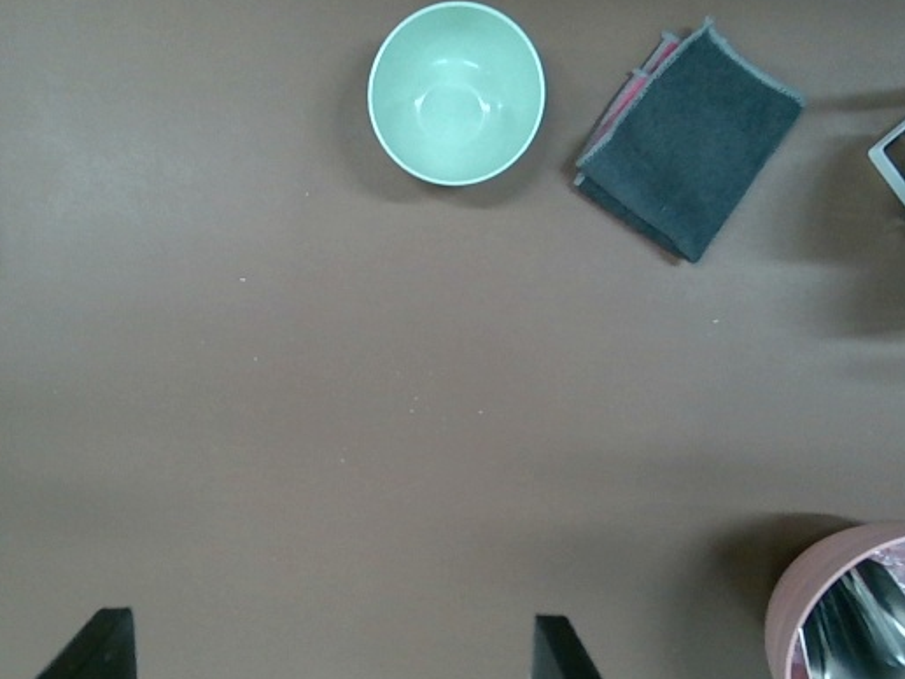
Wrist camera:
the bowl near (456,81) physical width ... 12 centimetres
